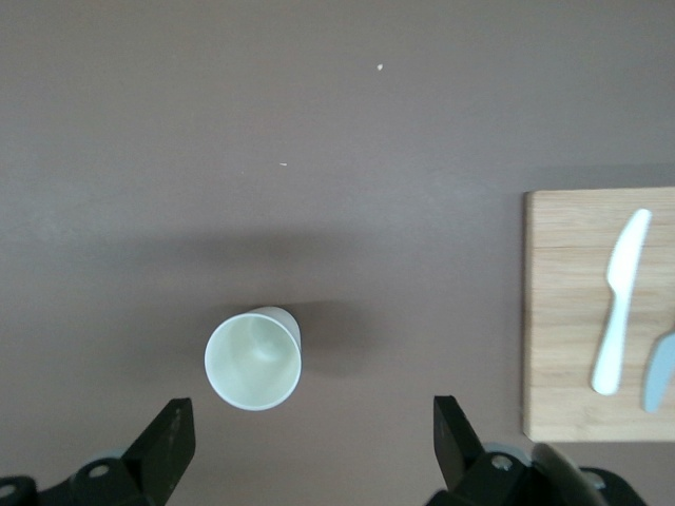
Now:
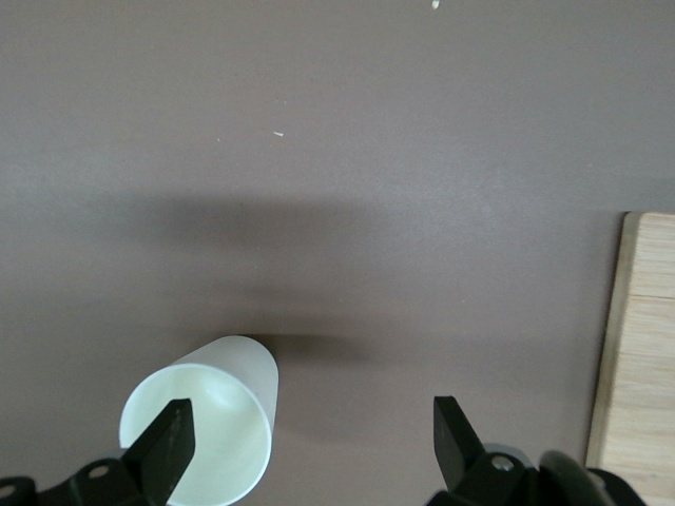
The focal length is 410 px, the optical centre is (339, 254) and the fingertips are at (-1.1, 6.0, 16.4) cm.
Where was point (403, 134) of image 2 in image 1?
[368, 155]
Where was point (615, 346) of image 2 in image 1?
[530, 285]
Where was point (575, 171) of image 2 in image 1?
[488, 168]
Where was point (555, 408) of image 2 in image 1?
[497, 335]
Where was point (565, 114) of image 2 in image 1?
[477, 130]
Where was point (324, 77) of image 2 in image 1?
[309, 122]
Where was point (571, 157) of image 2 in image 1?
[484, 158]
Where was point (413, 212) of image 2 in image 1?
[381, 208]
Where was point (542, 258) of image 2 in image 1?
[474, 230]
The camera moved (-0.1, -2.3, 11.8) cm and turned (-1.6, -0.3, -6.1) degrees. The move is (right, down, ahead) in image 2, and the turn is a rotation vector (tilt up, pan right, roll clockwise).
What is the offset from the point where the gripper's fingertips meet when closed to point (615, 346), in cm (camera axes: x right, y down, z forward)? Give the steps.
Same point in image 1: (530, 285)
Lens distortion: small
Without the rotation = (530, 285) rotated by (1.6, 0.3, 6.1) degrees = (528, 294)
Shift in x = 528 - 615 = -87 px
Pixels from centre = 528 - 339 = 189 px
Depth = (focal length * move right - pixels from centre * move ahead) / shift = (410 * (-0.1) - 189 * 11.8) / (-87) = (-41 - 2230.2) / (-87) = -2271.2 / (-87) = 26.1 cm
Right of the camera: about 17.8 cm
Down from the camera: about 5.9 cm
Offset = (right, down, depth) - fingertips = (17.8, 5.9, 26.1) - (-1.1, 6.0, 16.4) = (18.9, -0.1, 9.7) cm
Between the fingers? no
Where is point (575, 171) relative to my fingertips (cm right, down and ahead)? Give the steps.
Same point in image 1: (488, 168)
Lens distortion: small
Without the rotation = (488, 168) rotated by (1.6, 0.3, 6.1) degrees = (500, 172)
Shift in x = 500 - 575 = -75 px
Pixels from centre = 500 - 339 = 161 px
Depth = (focal length * move right - pixels from centre * move ahead) / shift = (410 * (-0.1) - 161 * 11.8) / (-75) = (-41 - 1899.8) / (-75) = -1940.8 / (-75) = 25.9 cm
Right of the camera: about 15.1 cm
Down from the camera: about -5.3 cm
Offset = (right, down, depth) - fingertips = (15.1, -5.3, 25.9) - (-1.1, 6.0, 16.4) = (16.2, -11.3, 9.5) cm
Between the fingers? no
